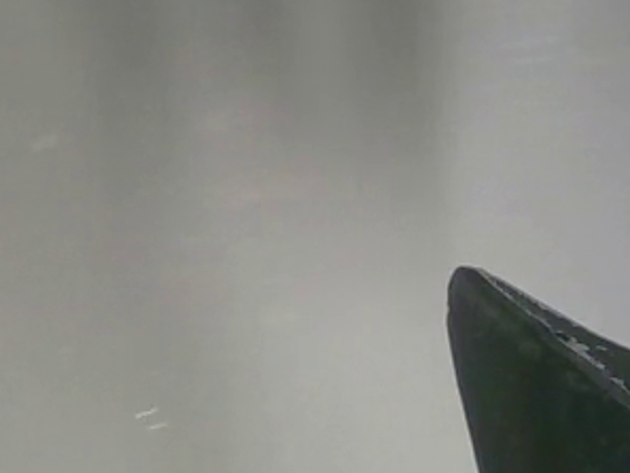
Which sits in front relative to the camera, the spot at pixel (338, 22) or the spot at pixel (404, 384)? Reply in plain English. The spot at pixel (338, 22) is the nearer one.
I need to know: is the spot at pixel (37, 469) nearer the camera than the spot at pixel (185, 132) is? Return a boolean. false
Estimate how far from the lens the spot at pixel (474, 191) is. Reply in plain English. 20.3 cm or so.
